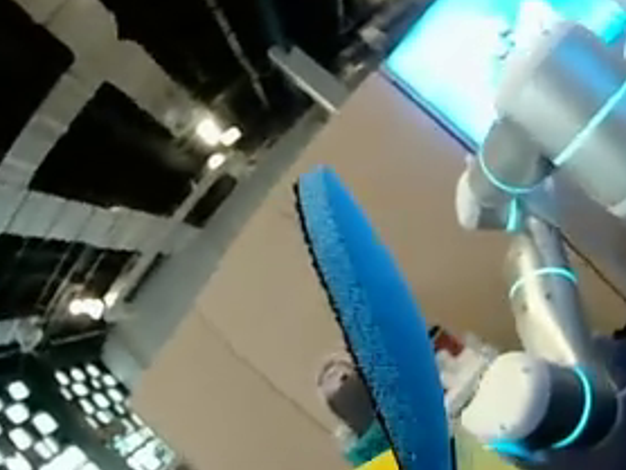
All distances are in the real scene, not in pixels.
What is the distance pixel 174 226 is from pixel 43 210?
2576mm

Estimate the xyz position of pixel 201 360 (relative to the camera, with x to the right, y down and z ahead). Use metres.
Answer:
(-0.650, 0.685, 2.572)

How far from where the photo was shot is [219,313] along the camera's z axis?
8.276 ft

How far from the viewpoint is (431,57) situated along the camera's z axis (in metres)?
1.85

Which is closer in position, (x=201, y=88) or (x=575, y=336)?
(x=575, y=336)

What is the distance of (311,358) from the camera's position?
94.80 inches

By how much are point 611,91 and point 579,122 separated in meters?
0.04

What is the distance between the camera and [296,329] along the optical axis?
7.923ft

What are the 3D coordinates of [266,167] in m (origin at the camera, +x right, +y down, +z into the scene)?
(-0.734, -1.029, 7.307)

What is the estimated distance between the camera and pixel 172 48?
515.8cm

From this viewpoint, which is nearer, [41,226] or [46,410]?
[41,226]

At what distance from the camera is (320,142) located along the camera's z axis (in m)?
2.28

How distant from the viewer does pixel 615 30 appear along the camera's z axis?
1.47m

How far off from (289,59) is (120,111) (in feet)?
7.67

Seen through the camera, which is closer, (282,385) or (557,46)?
(557,46)

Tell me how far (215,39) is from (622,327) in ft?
17.77

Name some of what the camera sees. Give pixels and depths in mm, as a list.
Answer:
- insole [372, 347]: 82 mm

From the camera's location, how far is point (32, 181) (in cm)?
484.0
